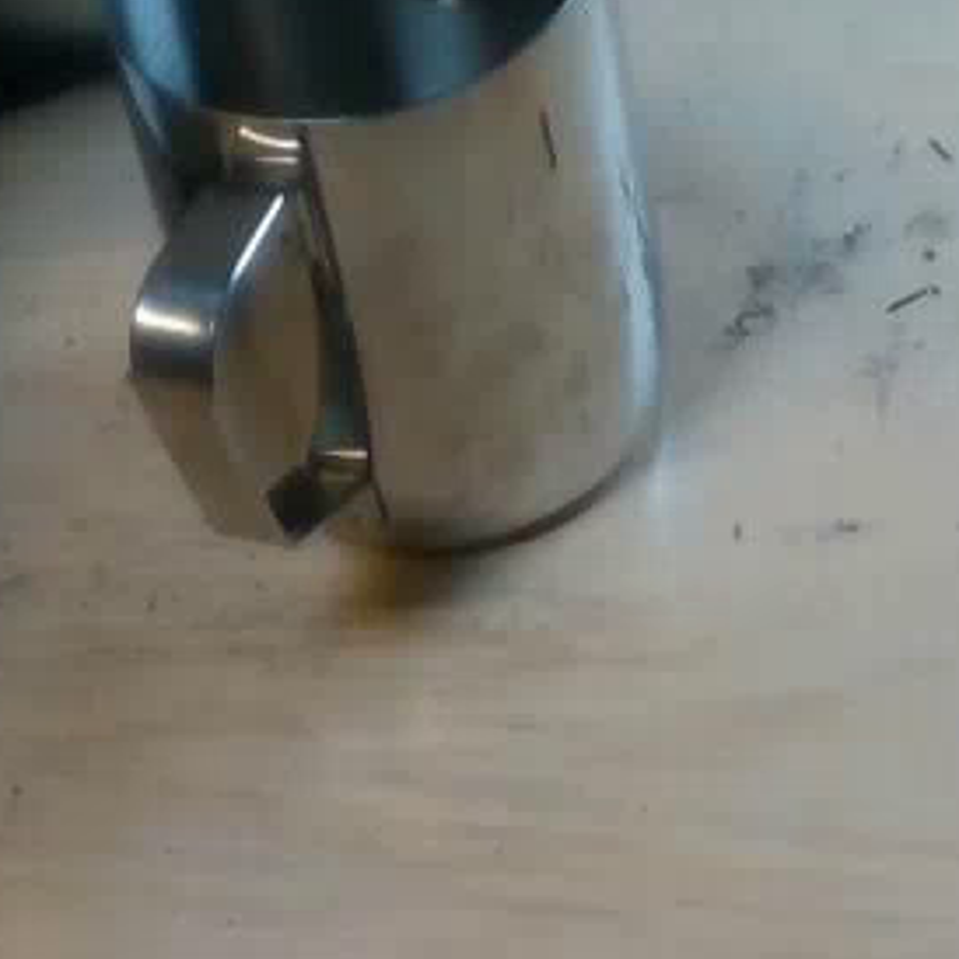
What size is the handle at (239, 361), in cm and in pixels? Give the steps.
Real size ≈ 5.3 cm
Endpoints: (189, 207), (297, 537)
Apparent size = √((297 - 189)² + (537 - 207)²) = 347 px
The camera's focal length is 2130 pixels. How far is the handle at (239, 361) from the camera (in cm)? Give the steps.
Distance = focal length × real size / apparent size = 2130 × 5.3 / 347 = 32.5 cm
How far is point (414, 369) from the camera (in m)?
0.328
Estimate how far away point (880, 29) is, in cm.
42.3
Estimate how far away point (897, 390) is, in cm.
37.0
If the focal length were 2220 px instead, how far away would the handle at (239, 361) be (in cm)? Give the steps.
Distance = focal length × real size / apparent size = 2220 × 5.3 / 347 = 33.9 cm
